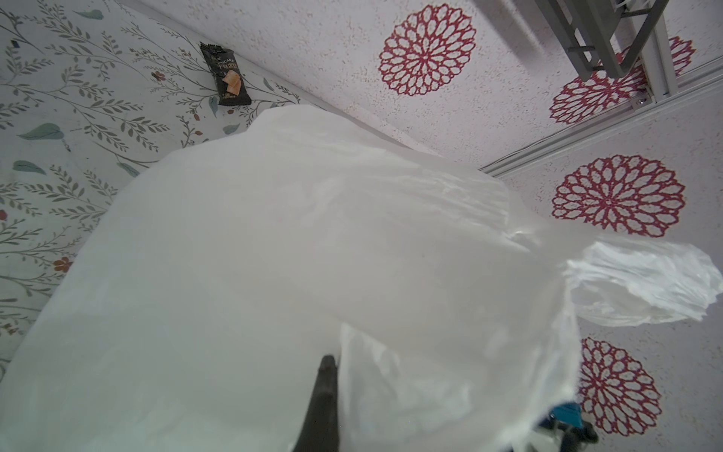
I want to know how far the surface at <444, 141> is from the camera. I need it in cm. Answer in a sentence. The surface at <444, 141> appears at a camera distance of 68.3 cm.
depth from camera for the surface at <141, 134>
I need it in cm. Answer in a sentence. The z-distance from the camera to the surface at <141, 134> is 32.0 cm.
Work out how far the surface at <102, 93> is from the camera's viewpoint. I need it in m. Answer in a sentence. Along the camera's viewing axis, the surface at <102, 93> is 0.309 m out.
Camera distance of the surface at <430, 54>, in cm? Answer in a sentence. Along the camera's viewing axis, the surface at <430, 54> is 47.2 cm out.
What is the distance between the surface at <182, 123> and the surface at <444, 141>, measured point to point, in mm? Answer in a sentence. The vector from the surface at <182, 123> to the surface at <444, 141> has a length of 602 mm.
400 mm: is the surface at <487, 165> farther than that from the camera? Yes
